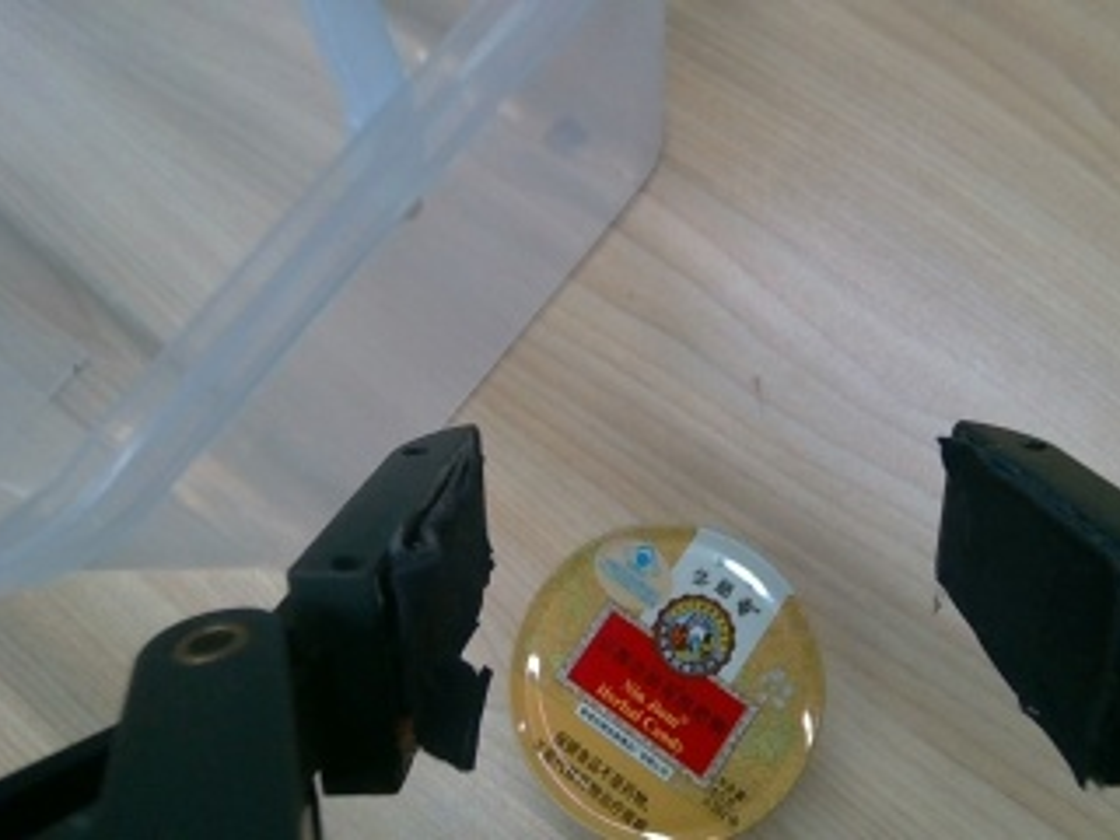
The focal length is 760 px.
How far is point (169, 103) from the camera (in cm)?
22.9
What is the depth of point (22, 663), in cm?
19.3
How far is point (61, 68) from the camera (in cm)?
23.3
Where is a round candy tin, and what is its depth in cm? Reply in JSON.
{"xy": [670, 684], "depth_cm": 16.6}
